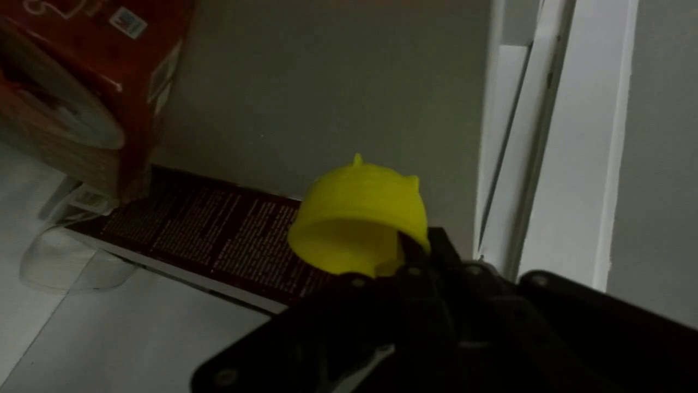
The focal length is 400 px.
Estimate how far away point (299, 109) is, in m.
0.203
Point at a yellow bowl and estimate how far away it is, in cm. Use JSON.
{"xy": [360, 188], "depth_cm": 14.5}
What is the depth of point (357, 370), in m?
0.117
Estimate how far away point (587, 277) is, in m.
0.284
